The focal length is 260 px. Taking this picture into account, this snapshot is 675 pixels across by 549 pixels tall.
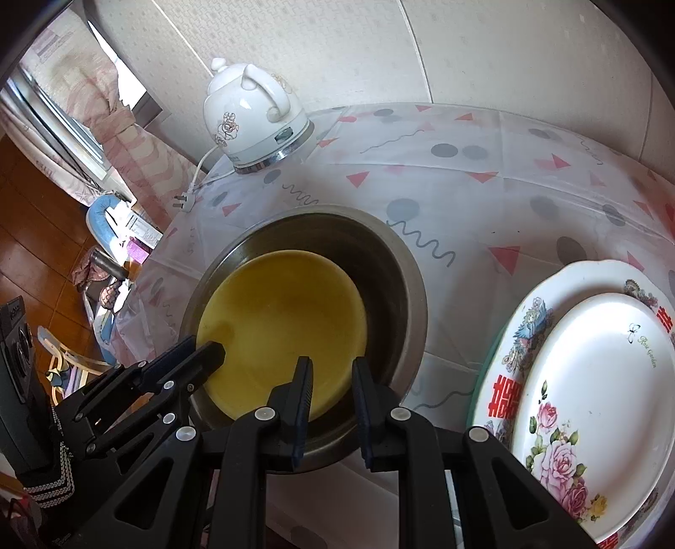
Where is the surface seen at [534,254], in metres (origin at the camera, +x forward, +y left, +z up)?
(0.152, -0.154, 0.031)

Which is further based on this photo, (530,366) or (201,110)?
(201,110)

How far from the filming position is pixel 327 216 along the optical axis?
17.1 cm

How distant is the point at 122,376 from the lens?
0.408 feet

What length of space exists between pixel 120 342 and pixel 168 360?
0.293 meters

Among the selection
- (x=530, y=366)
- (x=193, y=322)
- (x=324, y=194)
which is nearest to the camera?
(x=530, y=366)

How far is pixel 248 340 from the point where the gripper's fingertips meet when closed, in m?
0.071

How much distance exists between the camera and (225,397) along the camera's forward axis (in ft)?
0.466

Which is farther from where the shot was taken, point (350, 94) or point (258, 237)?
point (350, 94)

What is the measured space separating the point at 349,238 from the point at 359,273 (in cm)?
2.3

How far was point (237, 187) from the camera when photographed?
1.179ft

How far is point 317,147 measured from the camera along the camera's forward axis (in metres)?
0.324

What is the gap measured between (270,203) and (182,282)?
6.07 inches

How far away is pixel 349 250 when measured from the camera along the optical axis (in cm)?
16.7

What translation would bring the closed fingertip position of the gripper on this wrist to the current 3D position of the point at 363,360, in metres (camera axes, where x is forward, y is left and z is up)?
(-0.014, -0.013, 0.007)

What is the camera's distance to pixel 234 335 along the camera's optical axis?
0.169 metres

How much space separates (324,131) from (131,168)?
1.450 feet

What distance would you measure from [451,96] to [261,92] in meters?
0.278

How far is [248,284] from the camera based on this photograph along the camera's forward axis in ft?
0.560

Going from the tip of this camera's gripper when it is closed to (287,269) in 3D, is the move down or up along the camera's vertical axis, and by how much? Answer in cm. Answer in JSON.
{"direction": "up", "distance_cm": 5.3}

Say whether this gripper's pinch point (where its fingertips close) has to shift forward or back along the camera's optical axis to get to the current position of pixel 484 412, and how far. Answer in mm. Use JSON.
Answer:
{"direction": "back", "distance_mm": 32}

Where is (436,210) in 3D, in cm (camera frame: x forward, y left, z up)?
(20.4, -9.0, 7.4)

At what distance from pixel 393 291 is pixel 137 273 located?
1.129m

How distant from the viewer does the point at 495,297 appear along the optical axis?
0.153 metres

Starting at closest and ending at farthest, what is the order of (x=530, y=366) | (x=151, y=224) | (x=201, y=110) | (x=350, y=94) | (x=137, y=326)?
(x=530, y=366), (x=137, y=326), (x=350, y=94), (x=201, y=110), (x=151, y=224)

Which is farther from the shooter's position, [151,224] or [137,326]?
[151,224]

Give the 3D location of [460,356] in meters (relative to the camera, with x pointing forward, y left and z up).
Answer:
(0.147, -0.081, -0.039)
